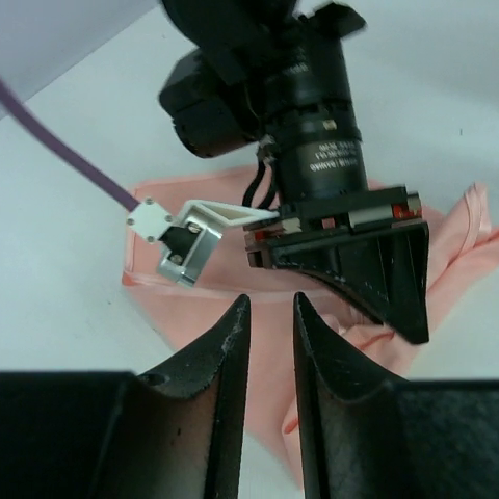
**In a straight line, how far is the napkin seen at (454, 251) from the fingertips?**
About 203 mm.

